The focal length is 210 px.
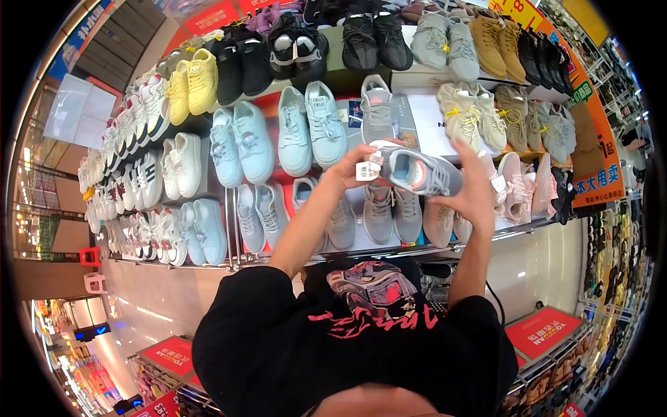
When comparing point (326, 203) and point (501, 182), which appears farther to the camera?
point (501, 182)

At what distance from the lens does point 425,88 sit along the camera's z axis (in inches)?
22.70

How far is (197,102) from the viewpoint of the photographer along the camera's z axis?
47.7 cm

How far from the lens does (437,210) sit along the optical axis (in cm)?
59.7

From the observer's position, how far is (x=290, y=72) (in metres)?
0.487

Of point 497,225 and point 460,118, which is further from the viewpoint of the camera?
point 497,225

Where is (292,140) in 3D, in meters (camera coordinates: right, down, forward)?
(-0.112, -0.177, 0.535)

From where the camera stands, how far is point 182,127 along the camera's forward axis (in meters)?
0.564

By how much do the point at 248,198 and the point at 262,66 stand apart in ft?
1.326

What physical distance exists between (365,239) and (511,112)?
671 millimetres

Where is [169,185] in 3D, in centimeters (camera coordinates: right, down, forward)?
(-59.5, -8.1, 59.7)

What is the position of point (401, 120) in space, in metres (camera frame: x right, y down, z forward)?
(0.193, -0.252, 0.562)

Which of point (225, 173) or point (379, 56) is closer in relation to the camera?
point (379, 56)

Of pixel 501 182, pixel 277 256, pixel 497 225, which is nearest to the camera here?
pixel 277 256

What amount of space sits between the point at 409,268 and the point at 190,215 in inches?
30.32

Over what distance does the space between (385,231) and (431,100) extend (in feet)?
1.449

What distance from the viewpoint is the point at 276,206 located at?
63.9cm

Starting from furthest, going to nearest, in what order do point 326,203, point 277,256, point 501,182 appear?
1. point 501,182
2. point 326,203
3. point 277,256

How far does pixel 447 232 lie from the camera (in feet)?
1.927

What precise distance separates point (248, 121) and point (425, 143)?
50.2 cm

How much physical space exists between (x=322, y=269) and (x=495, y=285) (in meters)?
1.546

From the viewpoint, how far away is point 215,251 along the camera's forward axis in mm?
664

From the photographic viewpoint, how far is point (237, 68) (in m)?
0.472
